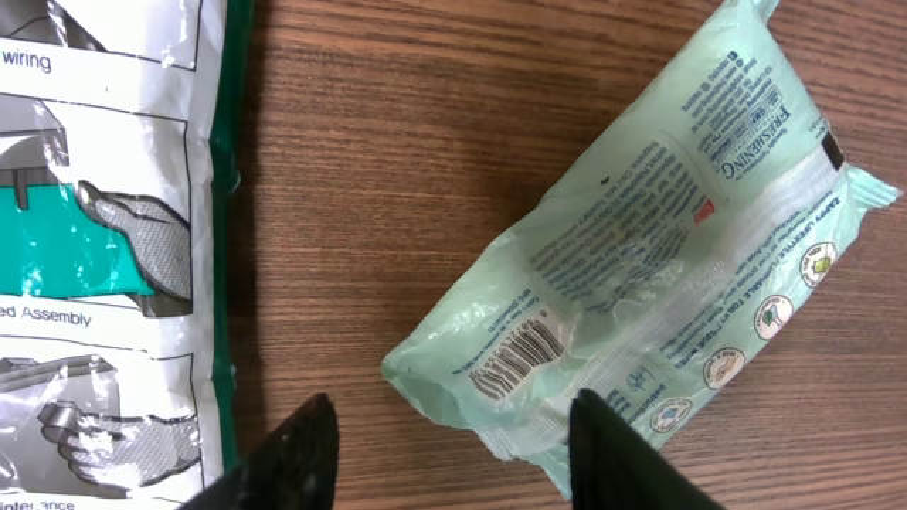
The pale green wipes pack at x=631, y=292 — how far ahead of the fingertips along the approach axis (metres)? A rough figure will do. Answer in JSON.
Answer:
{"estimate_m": 0.03}
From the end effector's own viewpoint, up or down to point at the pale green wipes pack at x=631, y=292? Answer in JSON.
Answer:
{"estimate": "up"}
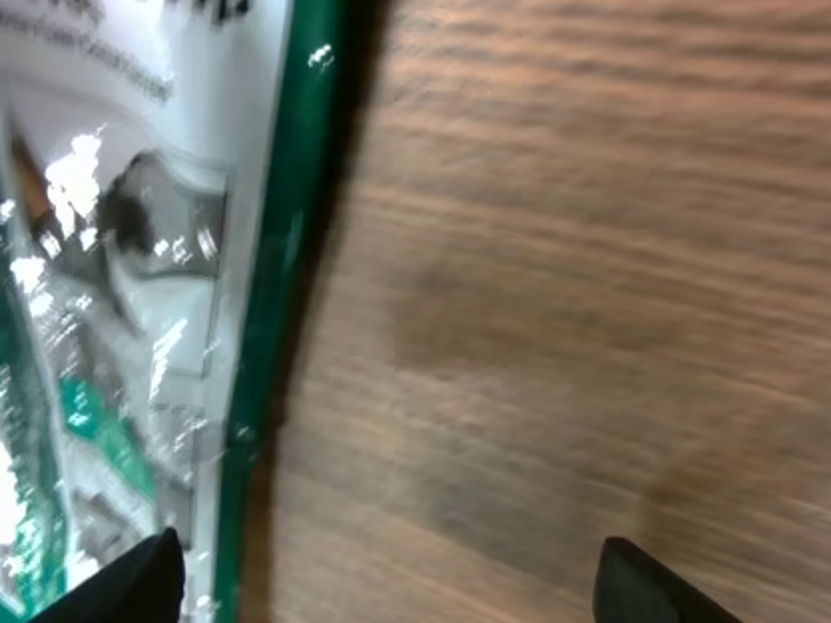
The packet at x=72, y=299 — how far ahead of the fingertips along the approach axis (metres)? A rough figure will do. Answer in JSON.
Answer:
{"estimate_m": 0.06}
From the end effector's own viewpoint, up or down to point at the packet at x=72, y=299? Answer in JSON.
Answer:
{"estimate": "up"}
